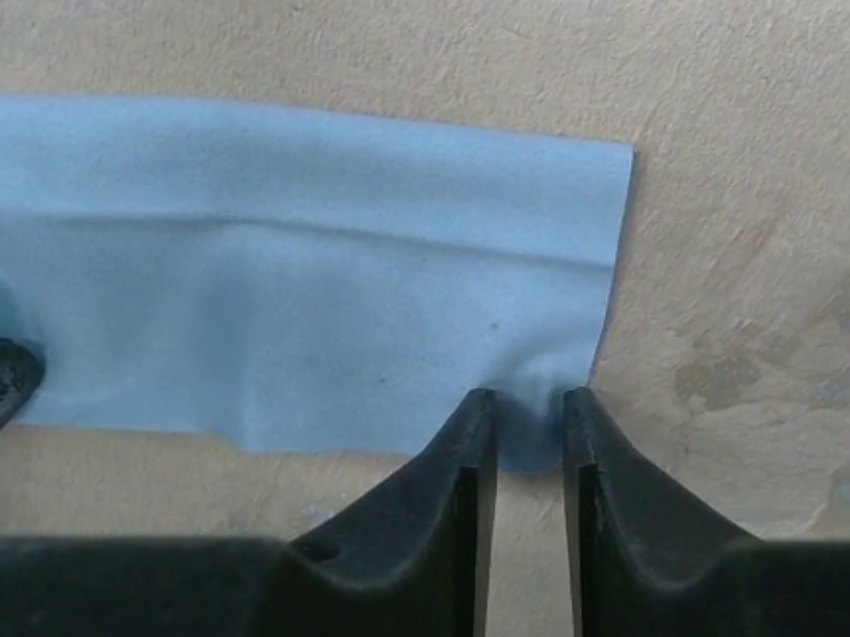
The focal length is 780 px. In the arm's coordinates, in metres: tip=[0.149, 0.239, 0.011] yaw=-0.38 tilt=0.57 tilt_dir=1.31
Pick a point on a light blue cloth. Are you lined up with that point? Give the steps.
Light blue cloth: pixel (279, 279)
Going straight down, the gripper lands at: (530, 404)
Gap right in the image ≈ -0.046 m
Gap up in the image ≈ 0.025 m
Image right, in the arm's axes = (cos(yaw), sin(yaw)) = (cos(-0.38), sin(-0.38)) = (0.929, -0.371)
Image up, in the arm's axes = (-sin(yaw), cos(yaw)) = (0.371, 0.929)
Move = gap right · image right + gap up · image up = -0.046 · (0.929, -0.371) + 0.025 · (0.371, 0.929) = (-0.033, 0.040) m
Target = tip + move = (0.149, 0.239) + (-0.033, 0.040) = (0.116, 0.279) m
Distance to move = √((-0.033)² + 0.040²) = 0.052 m
Lined up (within 0.02 m)? 0.052 ≥ 0.02, so no
